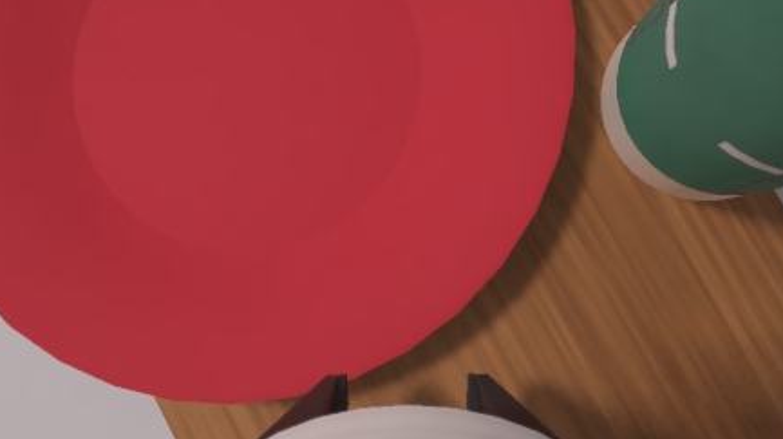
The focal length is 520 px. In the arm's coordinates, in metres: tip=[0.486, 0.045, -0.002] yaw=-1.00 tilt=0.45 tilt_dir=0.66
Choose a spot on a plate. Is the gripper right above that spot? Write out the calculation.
Plate: at (234, 84)
Spot straight below the gripper: (411, 363)
Gap right in the image ≈ -0.061 m
Gap up in the image ≈ 0.099 m
Image right, in the arm's axes = (cos(yaw), sin(yaw)) = (cos(-1.00), sin(-1.00)) = (0.540, -0.841)
Image up, in the arm's axes = (-sin(yaw), cos(yaw)) = (0.841, 0.540)
Move = gap right · image right + gap up · image up = -0.061 · (0.540, -0.841) + 0.099 · (0.841, 0.540) = (0.050, 0.105) m
Target = tip + move = (0.486, 0.045) + (0.050, 0.105) = (0.536, 0.150) m
Length of the move = √(0.050² + 0.105²) = 0.116 m
Lined up (within 0.02 m)? 0.116 ≥ 0.02, so no
